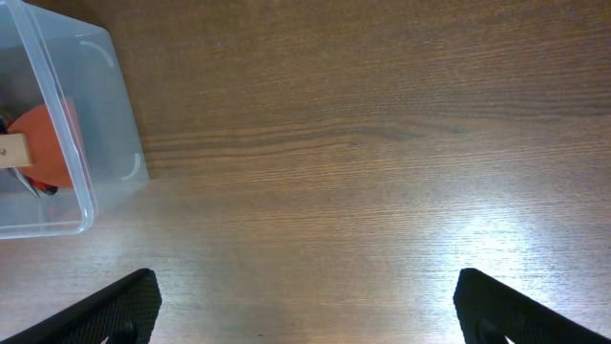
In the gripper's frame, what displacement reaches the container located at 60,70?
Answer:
Left by 18.8 centimeters, up by 4.3 centimeters, forward by 17.4 centimeters.
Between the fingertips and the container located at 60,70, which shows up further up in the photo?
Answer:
The container located at 60,70.
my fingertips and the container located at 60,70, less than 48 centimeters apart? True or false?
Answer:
True.
